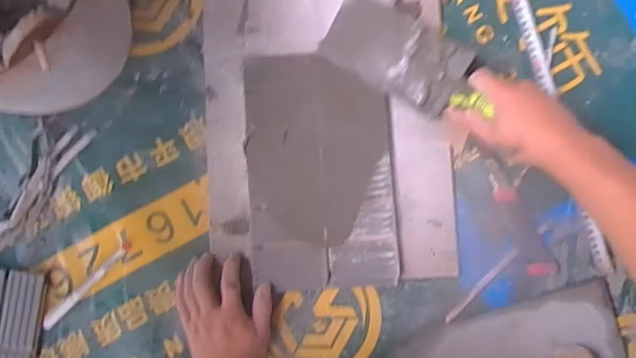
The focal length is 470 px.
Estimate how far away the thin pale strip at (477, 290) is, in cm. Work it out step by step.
Opposite edges: (516, 249), (445, 321)
Real span ≈ 13.5 cm
Span in pixels = √((516 - 445)² + (321 - 249)²) = 101 px
Distance from the camera = focal length · real span / span in pixels = 470 · 13.5 / 101 = 62.8 cm
